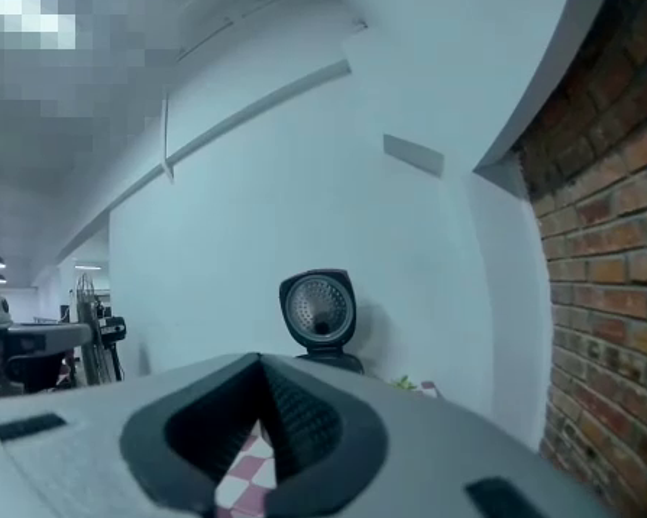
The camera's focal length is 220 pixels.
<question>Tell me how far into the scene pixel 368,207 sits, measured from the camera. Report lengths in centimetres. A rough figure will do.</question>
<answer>approximately 84 cm</answer>
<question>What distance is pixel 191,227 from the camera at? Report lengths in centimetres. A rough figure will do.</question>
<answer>approximately 106 cm</answer>
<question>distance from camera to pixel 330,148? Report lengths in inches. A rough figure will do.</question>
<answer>approximately 35 in</answer>
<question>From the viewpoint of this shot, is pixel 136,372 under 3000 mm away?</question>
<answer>yes</answer>
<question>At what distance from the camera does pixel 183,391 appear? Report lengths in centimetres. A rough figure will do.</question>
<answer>approximately 6 cm</answer>
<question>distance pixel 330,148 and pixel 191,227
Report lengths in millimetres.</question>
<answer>approximately 851 mm</answer>
